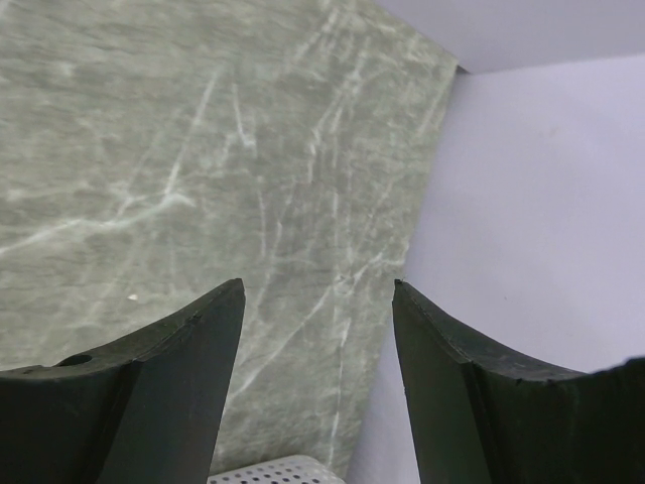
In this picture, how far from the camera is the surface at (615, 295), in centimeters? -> around 30.4 cm
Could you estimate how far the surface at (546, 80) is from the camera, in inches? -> around 14.5 in
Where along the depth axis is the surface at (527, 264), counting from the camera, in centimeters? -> around 36.0 cm
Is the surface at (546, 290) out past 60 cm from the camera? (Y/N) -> N
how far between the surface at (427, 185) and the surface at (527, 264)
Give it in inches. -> around 5.3 in
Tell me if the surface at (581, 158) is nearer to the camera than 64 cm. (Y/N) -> Y
